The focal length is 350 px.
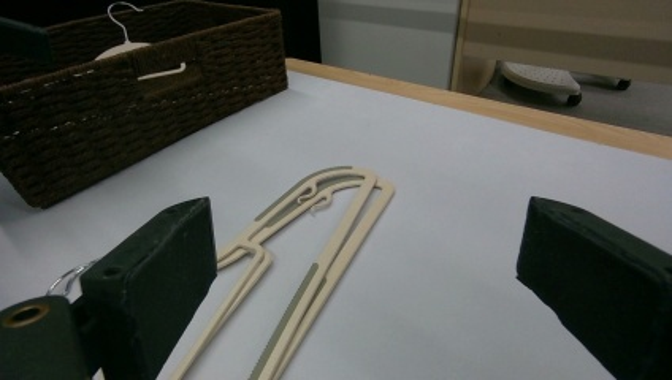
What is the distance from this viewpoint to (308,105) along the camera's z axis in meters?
0.52

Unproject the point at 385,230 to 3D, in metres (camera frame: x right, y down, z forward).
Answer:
(0.045, 0.036, 0.307)

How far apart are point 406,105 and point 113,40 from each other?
1.622 ft

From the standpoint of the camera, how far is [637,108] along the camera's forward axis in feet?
5.19

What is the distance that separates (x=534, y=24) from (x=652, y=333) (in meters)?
1.48

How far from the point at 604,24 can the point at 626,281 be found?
143.9 cm

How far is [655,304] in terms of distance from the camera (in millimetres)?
60

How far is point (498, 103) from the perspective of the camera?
1.679 feet

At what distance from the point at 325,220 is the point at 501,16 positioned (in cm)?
133.4

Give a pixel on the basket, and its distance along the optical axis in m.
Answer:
[135, 103], 0.394 m

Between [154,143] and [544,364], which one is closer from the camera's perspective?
[544,364]

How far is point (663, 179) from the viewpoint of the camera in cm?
32.7

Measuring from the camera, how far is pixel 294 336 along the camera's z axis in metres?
0.23

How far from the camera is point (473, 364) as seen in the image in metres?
0.21

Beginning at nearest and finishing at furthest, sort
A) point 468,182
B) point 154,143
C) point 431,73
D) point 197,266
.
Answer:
point 197,266
point 468,182
point 154,143
point 431,73

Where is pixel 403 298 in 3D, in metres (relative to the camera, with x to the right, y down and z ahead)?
(0.050, 0.080, 0.252)

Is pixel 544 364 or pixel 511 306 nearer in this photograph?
pixel 544 364

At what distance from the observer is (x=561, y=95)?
1.72m
